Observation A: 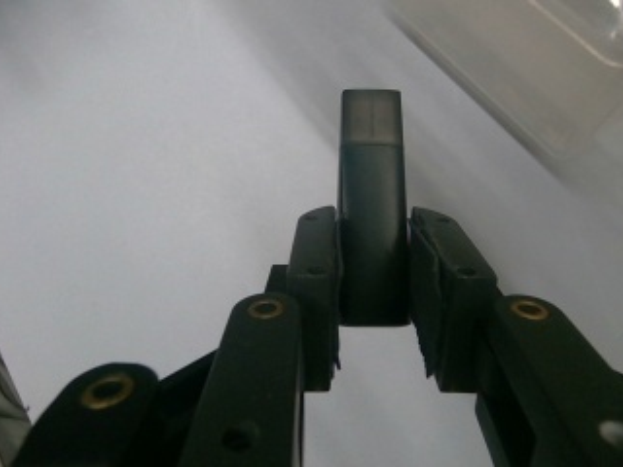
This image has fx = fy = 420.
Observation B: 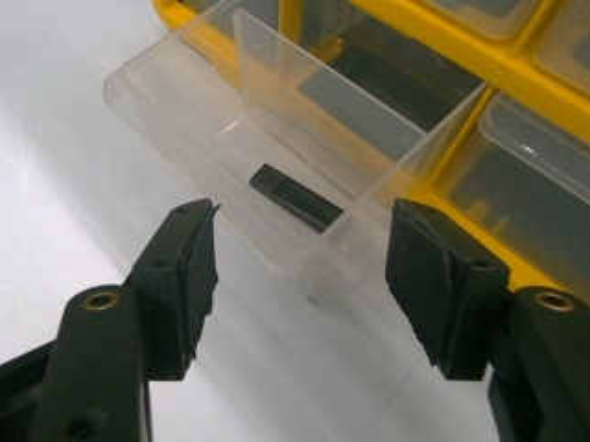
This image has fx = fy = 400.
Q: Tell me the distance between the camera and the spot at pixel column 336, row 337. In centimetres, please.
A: The depth is 22.1 centimeters.
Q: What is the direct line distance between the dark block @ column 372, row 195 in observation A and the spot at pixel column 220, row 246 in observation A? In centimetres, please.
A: Just about 11.5 centimeters.
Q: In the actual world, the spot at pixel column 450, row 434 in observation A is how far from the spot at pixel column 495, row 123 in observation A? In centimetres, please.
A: 13.6 centimeters
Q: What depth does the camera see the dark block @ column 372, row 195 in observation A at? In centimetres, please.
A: I'd estimate 9.4 centimeters.
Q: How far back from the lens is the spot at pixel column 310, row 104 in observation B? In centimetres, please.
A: It's 20.8 centimeters away.
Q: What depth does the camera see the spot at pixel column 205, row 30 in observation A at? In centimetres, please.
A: Close to 23.4 centimeters.
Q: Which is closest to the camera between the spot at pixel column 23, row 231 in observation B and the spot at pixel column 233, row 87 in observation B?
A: Pretty sure it's the spot at pixel column 23, row 231 in observation B.
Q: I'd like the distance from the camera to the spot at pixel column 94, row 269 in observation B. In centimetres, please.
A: I'd say 23.0 centimeters.
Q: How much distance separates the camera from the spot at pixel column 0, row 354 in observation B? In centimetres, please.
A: The camera is 20.5 centimeters from the spot at pixel column 0, row 354 in observation B.
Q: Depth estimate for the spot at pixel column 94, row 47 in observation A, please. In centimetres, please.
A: Close to 24.2 centimeters.
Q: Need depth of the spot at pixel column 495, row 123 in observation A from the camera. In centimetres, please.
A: Around 19.0 centimeters.
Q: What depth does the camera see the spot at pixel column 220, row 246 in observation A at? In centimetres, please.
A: Close to 19.4 centimeters.
